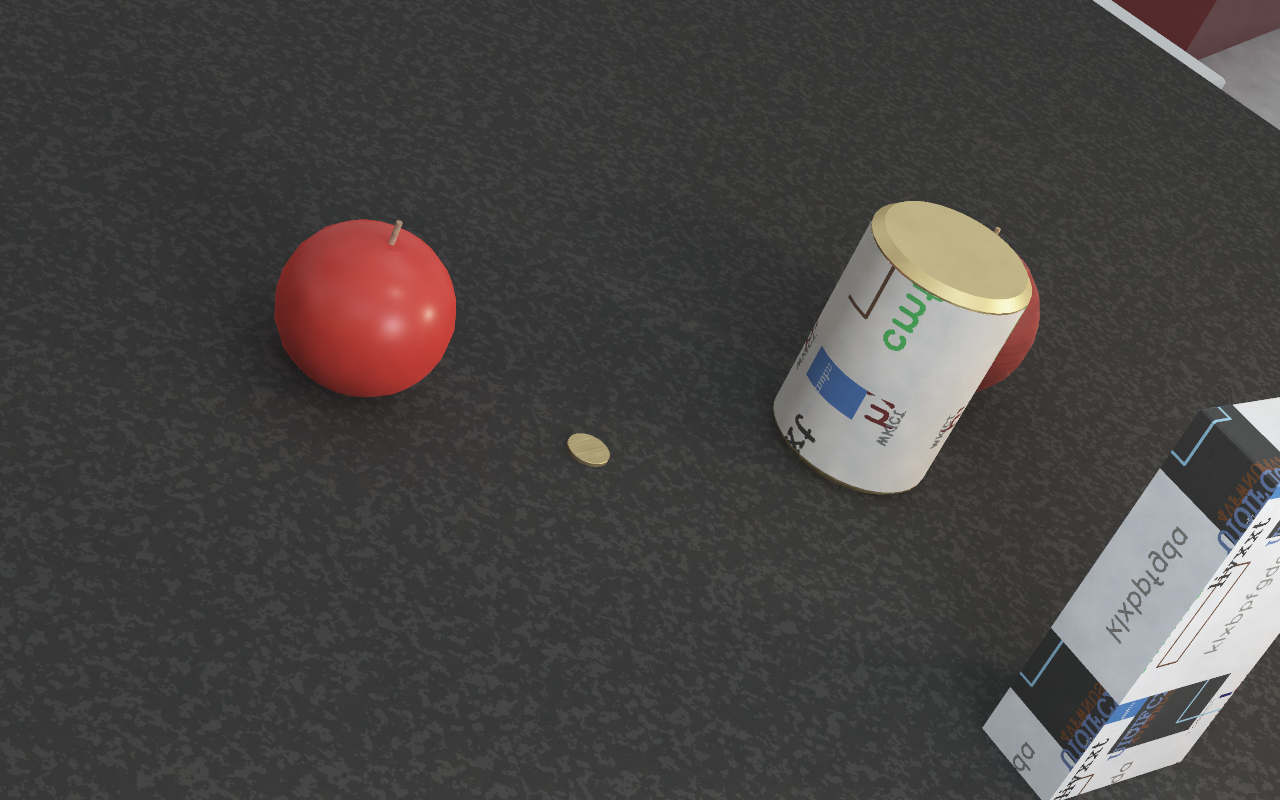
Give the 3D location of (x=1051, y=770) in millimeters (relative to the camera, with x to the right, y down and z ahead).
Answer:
(156, 141, 848)

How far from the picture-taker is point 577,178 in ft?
3.551

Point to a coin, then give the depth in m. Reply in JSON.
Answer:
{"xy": [588, 450], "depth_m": 0.912}

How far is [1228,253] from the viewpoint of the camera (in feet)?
4.274

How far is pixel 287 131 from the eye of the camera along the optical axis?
101.5 centimetres

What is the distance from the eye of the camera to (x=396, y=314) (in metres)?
0.844

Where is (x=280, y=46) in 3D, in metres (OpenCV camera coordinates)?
(-0.172, -0.169, 1.071)

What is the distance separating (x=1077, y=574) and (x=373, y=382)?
331mm

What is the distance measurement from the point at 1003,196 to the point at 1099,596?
46.4 cm

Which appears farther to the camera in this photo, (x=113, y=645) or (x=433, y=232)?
(x=433, y=232)

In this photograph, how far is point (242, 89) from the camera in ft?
3.374

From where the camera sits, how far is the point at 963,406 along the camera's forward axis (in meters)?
0.954

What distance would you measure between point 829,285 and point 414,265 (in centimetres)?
30.0

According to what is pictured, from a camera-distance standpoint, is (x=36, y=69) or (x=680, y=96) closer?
(x=36, y=69)

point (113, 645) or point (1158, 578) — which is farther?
point (1158, 578)

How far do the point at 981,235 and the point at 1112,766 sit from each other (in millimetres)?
232

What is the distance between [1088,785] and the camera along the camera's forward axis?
0.863m

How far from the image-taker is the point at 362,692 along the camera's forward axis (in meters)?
0.761
